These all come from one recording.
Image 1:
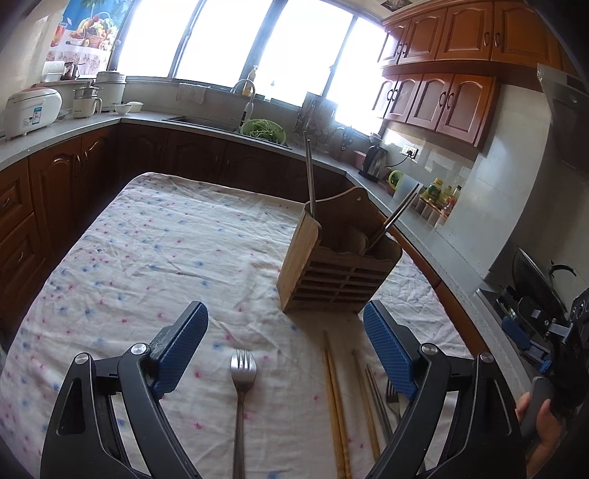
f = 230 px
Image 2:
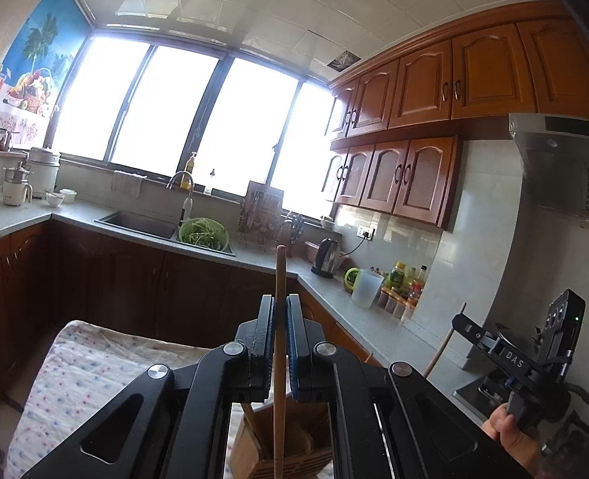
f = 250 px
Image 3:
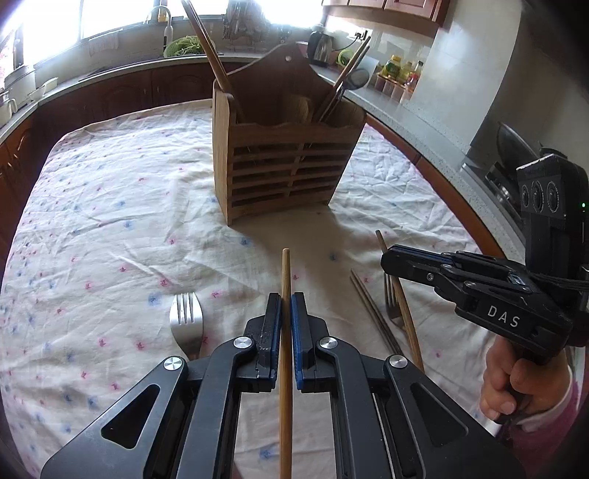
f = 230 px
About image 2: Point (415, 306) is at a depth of 1.043m.
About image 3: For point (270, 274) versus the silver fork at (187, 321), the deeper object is point (270, 274).
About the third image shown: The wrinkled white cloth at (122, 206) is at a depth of 0.227m.
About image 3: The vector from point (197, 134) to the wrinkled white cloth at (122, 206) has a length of 0.199m.
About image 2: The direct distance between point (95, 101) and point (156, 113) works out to 0.609m.
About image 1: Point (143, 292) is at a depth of 0.250m.
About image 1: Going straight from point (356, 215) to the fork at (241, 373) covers 0.256m.
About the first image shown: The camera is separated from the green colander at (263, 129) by 1.370m.
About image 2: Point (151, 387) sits 0.055m from the camera.
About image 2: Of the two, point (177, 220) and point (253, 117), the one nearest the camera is point (177, 220).
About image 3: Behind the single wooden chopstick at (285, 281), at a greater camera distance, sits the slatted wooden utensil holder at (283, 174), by 0.090m.
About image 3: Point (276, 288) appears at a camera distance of 0.209m.
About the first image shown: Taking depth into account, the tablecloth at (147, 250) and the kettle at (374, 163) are 1.392m apart.
